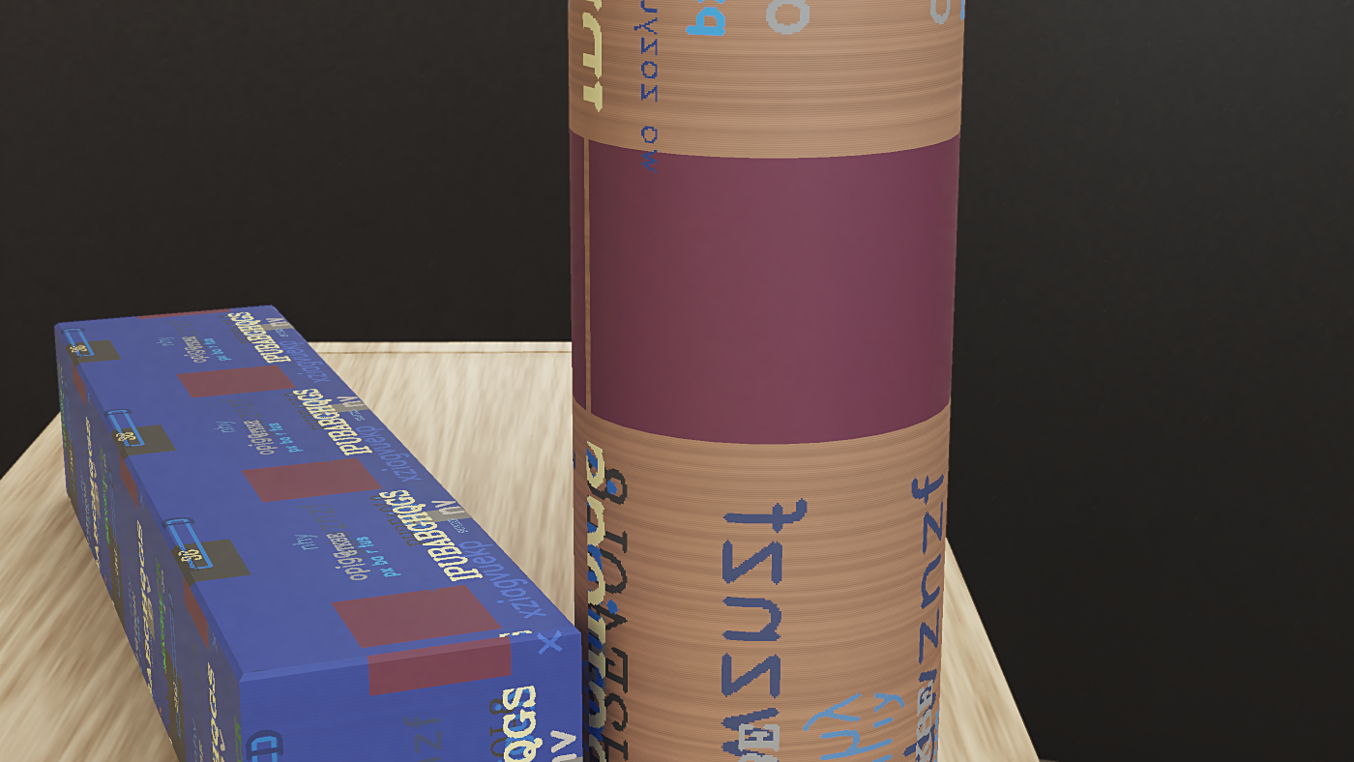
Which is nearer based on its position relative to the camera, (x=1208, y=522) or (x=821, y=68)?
(x=821, y=68)

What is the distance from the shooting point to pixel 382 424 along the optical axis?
39.5 centimetres

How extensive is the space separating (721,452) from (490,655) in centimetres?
4.2

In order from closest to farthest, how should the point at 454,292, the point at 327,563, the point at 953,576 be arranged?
1. the point at 327,563
2. the point at 953,576
3. the point at 454,292

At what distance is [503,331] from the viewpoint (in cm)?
399.4

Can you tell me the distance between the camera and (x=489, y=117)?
12.787ft

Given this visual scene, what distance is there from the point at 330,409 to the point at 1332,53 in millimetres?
3294

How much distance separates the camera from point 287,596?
0.31m

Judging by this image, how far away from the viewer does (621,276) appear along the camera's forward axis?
29.2cm

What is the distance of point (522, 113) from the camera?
387.8cm

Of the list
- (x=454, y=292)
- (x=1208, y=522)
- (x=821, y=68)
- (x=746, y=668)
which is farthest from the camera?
(x=454, y=292)

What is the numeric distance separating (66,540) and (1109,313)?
333.6 centimetres

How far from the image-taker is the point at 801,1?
0.902 ft

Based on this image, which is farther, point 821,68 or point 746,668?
point 746,668

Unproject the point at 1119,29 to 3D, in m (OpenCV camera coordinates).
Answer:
(0.703, -0.559, 3.556)

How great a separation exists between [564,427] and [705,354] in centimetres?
24.1

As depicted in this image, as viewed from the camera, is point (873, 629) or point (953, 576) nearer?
point (873, 629)

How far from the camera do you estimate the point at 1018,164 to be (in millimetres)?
3657

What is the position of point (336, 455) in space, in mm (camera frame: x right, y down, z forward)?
(-57, 13, 377)

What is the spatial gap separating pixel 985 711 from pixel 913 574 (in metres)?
0.07

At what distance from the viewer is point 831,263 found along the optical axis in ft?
0.93

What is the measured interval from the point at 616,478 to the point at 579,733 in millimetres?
36

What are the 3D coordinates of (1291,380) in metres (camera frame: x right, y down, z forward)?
(0.994, -0.001, 3.620)
